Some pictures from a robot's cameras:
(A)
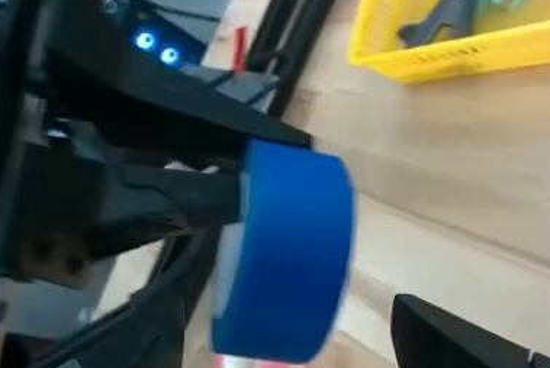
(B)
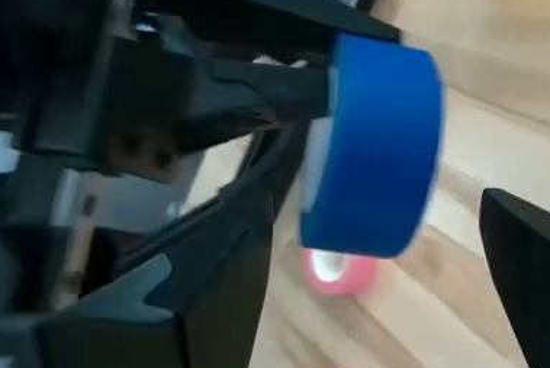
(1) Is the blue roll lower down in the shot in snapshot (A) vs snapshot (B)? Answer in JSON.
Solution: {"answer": "yes"}
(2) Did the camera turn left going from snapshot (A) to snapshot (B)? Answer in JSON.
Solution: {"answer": "yes"}
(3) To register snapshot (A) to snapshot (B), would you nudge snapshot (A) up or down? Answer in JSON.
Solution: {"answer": "up"}
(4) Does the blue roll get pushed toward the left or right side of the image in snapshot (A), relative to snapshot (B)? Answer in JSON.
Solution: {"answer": "left"}
